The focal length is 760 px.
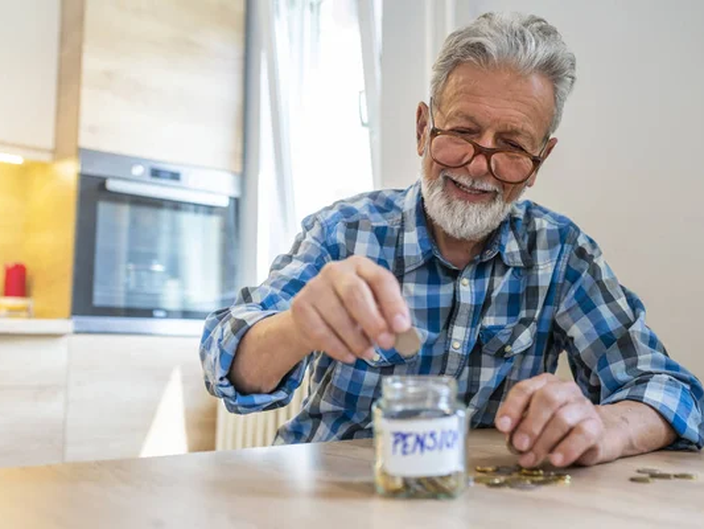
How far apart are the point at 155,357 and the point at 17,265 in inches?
25.9

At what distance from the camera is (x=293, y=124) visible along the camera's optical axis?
2.90 meters

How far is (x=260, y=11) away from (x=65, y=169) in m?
0.98

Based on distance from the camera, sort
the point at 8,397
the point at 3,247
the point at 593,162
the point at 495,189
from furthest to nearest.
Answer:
the point at 3,247, the point at 8,397, the point at 593,162, the point at 495,189

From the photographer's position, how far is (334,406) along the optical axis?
1.30 m

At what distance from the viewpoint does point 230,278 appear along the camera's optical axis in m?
2.94

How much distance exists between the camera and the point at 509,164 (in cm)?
132

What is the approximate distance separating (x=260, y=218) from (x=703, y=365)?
1.82m

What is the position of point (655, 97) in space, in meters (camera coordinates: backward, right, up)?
(-1.56, 0.62, 0.34)

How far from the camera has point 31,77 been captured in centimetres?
265

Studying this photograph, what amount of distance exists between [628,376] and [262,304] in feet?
1.94

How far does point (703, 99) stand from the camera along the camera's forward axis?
1473 mm

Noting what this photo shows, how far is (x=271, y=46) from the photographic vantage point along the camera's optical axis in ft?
9.55

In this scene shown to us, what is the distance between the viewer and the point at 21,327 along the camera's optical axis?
2301 millimetres

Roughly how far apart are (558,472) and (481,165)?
0.62 meters

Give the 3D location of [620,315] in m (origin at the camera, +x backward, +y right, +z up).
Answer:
(-1.29, 0.46, -0.09)

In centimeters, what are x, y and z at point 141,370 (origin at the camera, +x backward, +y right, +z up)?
(-260, -72, -37)

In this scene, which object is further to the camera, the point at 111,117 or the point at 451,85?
the point at 111,117

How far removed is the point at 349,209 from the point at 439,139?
0.22 meters

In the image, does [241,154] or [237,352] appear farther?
[241,154]

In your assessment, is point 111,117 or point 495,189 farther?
point 111,117

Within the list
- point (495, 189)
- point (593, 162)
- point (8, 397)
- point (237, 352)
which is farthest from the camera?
point (8, 397)

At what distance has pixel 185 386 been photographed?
8.90 feet
